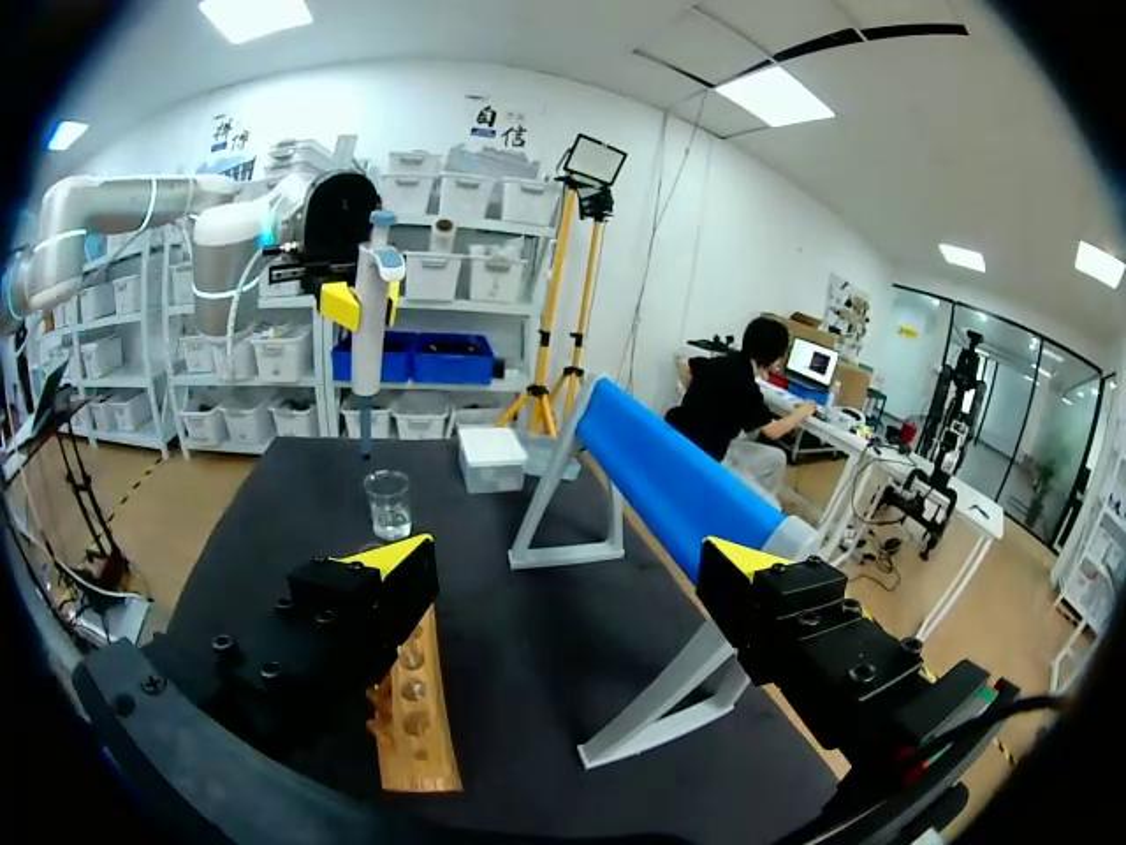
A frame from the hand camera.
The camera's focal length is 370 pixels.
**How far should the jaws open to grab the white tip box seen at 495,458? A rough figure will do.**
12 cm

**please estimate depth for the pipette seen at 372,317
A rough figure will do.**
23 cm

